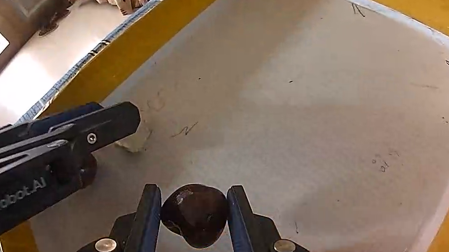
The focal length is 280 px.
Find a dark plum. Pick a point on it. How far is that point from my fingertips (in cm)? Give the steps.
Where the fingertips would meet: pixel (192, 198), depth ≈ 12.9 cm
Dark plum: pixel (194, 220), depth ≈ 10.5 cm
Forward = object depth - fingertip depth = 10.5 - 12.9 = -2.4 cm
Right of the fingertips ≈ 0.1 cm
Down from the fingertips ≈ 0.3 cm
Distance = sqrt(forward^2 + right^2 + down^2) = sqrt((-2.4)^2 + 0.1^2 + 0.3^2) = 2.4 cm
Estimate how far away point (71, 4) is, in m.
2.439
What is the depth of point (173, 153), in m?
0.174
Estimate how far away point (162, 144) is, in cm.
18.0
